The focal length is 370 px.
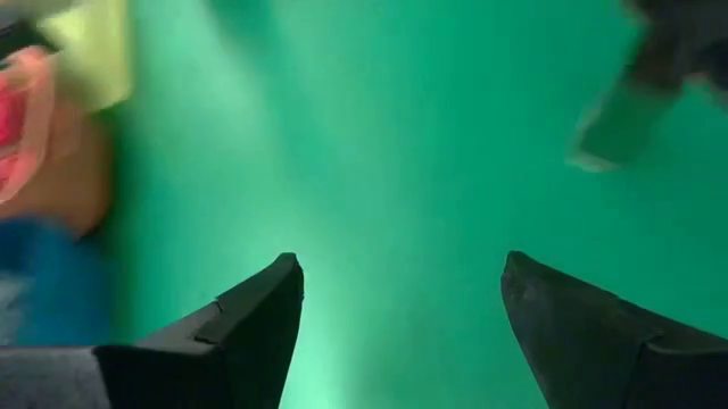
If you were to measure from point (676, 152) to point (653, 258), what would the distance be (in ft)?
0.292

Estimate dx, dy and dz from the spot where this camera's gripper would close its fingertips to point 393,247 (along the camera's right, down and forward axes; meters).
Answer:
(0.008, 0.010, 0.157)

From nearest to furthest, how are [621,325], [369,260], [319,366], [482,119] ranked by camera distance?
[621,325], [319,366], [369,260], [482,119]

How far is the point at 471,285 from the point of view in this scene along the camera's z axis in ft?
0.816

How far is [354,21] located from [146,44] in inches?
8.73

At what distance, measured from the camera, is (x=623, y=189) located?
0.264 metres

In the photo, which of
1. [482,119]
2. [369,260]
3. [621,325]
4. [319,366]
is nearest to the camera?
[621,325]

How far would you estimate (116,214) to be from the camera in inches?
11.99

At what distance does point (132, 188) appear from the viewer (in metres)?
0.314

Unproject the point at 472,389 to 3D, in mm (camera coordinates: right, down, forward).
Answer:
(64, 111, 223)

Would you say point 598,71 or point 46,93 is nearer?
point 46,93

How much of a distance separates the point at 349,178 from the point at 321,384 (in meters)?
0.149

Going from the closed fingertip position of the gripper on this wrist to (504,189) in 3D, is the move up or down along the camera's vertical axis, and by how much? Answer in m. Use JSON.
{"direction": "up", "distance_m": 0.033}

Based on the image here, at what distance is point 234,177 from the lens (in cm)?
30.6

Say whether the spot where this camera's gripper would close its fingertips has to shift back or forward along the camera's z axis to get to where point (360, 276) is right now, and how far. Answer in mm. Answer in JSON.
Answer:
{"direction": "forward", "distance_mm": 150}

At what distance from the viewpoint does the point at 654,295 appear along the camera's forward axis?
0.233 m

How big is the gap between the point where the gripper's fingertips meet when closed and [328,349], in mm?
157

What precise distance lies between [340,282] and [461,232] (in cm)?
9.3

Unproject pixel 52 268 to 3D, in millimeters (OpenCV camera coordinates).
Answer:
(-200, 39, 232)

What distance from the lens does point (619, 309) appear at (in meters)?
0.069

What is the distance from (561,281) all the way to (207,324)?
0.075 metres

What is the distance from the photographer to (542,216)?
0.263 m

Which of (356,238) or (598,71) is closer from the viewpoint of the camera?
(356,238)

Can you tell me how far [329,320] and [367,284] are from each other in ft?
0.118

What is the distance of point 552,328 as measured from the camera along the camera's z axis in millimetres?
81

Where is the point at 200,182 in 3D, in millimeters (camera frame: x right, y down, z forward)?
(-140, -21, 308)
